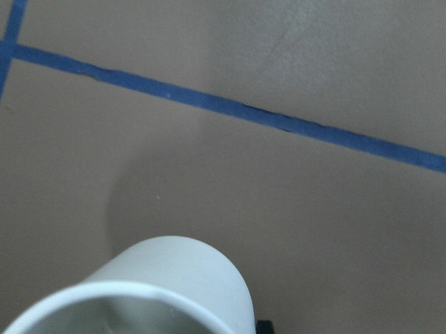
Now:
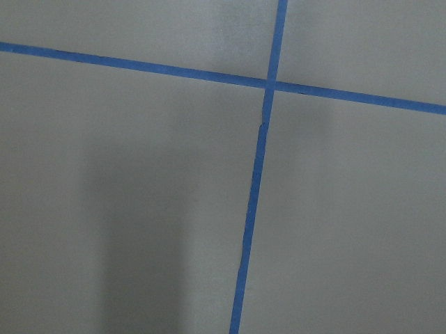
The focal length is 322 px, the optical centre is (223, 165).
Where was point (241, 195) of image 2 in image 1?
out of view
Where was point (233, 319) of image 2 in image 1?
out of view
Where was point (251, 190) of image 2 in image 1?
out of view
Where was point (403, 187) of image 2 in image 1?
out of view
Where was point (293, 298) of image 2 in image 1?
out of view
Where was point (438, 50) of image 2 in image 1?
out of view
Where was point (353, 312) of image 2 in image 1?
out of view
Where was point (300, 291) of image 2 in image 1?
out of view
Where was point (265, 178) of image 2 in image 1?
out of view
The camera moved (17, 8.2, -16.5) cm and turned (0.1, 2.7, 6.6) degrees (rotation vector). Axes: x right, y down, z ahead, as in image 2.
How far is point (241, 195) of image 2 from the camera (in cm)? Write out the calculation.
Match in image 1: out of view, so can't triangulate
Depth ≈ 35.8 cm
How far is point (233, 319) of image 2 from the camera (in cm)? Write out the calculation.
Match in image 1: out of view, so can't triangulate
Depth ≈ 35.8 cm
